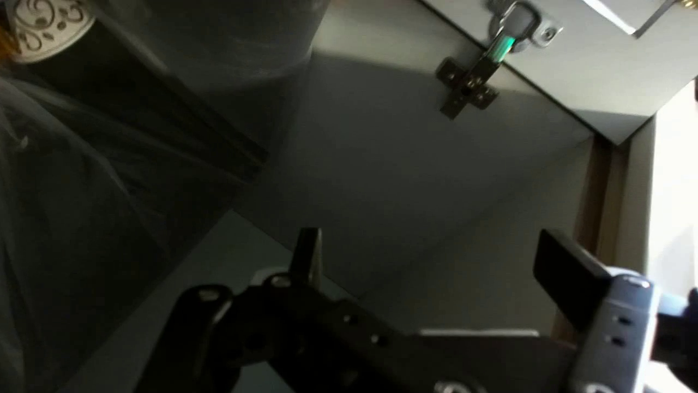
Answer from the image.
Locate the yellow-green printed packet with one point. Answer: This image doesn't seem to have a yellow-green printed packet in it.
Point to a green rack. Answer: No green rack in view, so I can't say.
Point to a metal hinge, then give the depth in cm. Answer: (470,84), 33 centimeters
